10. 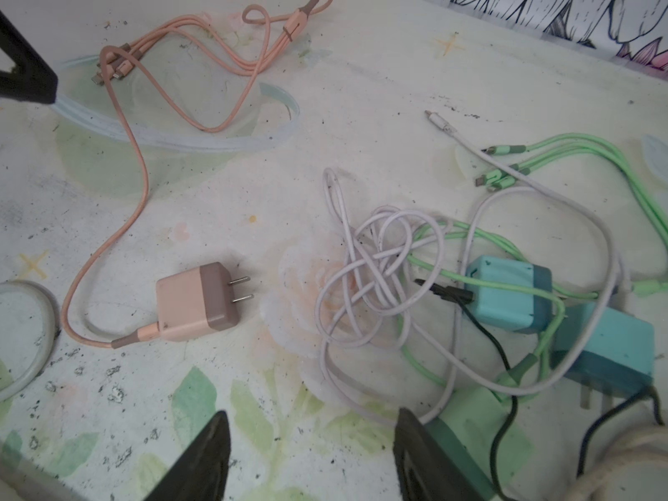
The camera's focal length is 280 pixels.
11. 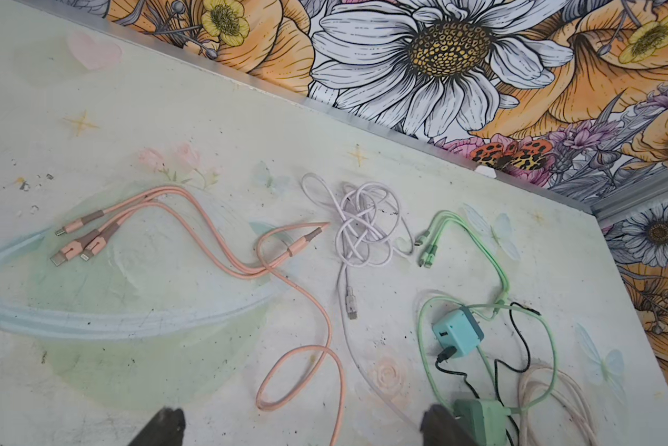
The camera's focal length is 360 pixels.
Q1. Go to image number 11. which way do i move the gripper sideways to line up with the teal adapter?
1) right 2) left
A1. 1

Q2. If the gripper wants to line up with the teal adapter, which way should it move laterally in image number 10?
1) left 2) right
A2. 2

